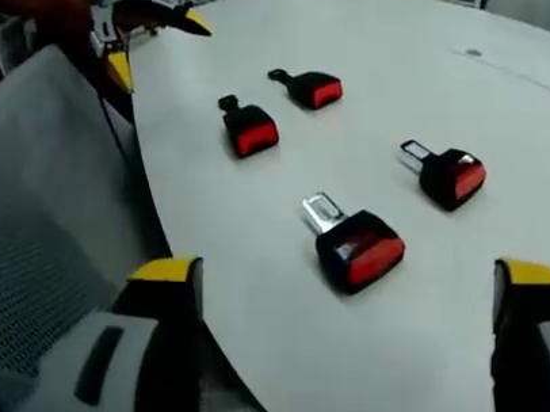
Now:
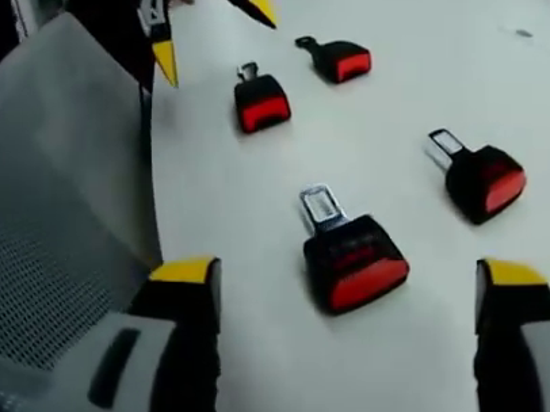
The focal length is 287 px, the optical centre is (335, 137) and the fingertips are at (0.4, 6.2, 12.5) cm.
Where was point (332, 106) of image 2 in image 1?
[312, 129]
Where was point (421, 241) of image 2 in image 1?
[406, 227]
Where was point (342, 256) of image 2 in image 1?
[349, 245]
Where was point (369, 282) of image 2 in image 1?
[374, 263]
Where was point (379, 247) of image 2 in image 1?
[380, 234]
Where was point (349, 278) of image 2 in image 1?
[359, 261]
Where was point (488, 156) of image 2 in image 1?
[452, 157]
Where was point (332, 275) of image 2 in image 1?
[345, 258]
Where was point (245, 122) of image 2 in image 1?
[240, 148]
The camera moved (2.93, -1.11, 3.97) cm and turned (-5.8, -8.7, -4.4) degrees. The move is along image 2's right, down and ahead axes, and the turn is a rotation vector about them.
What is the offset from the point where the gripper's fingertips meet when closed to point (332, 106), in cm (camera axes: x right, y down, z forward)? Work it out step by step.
Same point in image 1: (312, 129)
Lens distortion: small
Corrected for the turn = (312, 129) rotated by (5.8, 8.7, 4.4) degrees = (357, 100)
Shift in x = 357 - 332 = 25 px
Pixels from centre = 357 - 335 = 22 px
Depth = (focal length · move right - pixels from centre · move ahead) / shift = (287 · 2.93 - 22 · 3.97) / 25 = (840.91 - 87.34) / 25 = 753.57 / 25 = 30.1 cm
Right of the camera = (x - centre x) · depth / focal length = (332 - 335) · 30.1 / 287 = -0.3 cm
Down from the camera = (y - centre y) · depth / focal length = (106 - 137) · 30.1 / 287 = -3.3 cm
From the fingertips = (right, down, depth) - fingertips = (-0.3, -3.3, 30.1) - (0.4, 6.2, 12.5) = (-0.7, -9.5, 17.6) cm
Would closing now pinch that exact spot? no
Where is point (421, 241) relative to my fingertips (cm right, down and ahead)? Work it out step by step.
Same point in image 1: (406, 227)
Lens distortion: small
Corrected for the turn = (406, 227) rotated by (5.8, 8.7, 4.4) degrees = (445, 206)
Shift in y = 206 - 241 = -35 px
Pixels from centre = 206 - 137 = 69 px
Depth = (focal length · move down - pixels from centre · move ahead) / shift = (287 · (-1.11) - 69 · 3.97) / (-35) = (-318.57 - 273.93) / (-35) = -592.5 / (-35) = 16.9 cm
Right of the camera ≈ 5.5 cm
Down from the camera ≈ 6.7 cm
From the fingertips = (right, down, depth) - fingertips = (5.5, 6.7, 16.9) - (0.4, 6.2, 12.5) = (5.1, 0.5, 4.4) cm
Would closing now pinch that exact spot? no
